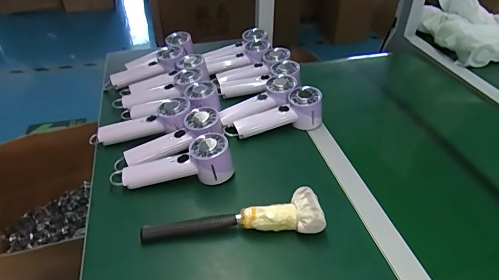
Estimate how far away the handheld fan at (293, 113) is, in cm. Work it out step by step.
Edge pixels: (225, 132), (322, 119)
True size across the line of sight ≈ 19.2 cm
Size in the image = √((322 − 225)² + (132 − 119)²) = 98 px
Focal length ≈ 370 px
Distance from the camera = focal length × true size / size in the image = 370 × 19.2 / 98 = 72.5 cm
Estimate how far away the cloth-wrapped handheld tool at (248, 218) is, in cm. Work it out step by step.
Edge pixels: (141, 227), (325, 216)
True size across the line of sight ≈ 26.3 cm
Size in the image = √((325 − 141)² + (227 − 216)²) = 184 px
Distance from the camera = focal length × true size / size in the image = 370 × 26.3 / 184 = 52.9 cm
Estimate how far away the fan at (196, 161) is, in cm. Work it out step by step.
Edge pixels: (109, 180), (231, 155)
True size across the line of sight ≈ 20.1 cm
Size in the image = √((231 − 109)² + (180 − 155)²) = 125 px
Distance from the camera = focal length × true size / size in the image = 370 × 20.1 / 125 = 59.5 cm
